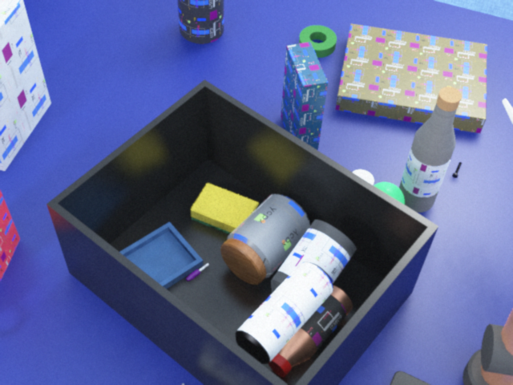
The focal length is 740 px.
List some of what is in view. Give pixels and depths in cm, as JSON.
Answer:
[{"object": "box", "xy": [303, 94], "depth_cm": 111.0}, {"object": "sponge", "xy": [221, 208], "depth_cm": 111.8}]

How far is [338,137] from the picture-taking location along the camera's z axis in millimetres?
1253

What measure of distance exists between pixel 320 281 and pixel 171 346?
0.222 meters

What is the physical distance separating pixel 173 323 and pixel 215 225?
24.6 cm

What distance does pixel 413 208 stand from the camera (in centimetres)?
115.6

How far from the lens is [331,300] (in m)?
1.004

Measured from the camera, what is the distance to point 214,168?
120.1 centimetres

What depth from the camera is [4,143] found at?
116.3 centimetres

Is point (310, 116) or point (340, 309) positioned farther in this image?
point (310, 116)

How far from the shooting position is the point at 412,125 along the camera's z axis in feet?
4.181

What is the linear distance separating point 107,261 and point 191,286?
177mm

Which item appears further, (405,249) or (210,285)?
(210,285)

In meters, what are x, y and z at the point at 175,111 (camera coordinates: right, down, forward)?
(-0.116, -0.114, 1.051)

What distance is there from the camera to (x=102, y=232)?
1.070 metres

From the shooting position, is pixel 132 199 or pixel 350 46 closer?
pixel 132 199

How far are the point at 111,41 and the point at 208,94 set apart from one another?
0.382 m

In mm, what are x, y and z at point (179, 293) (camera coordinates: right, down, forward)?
(-111, 144, 1060)

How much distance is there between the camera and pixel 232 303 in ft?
3.451
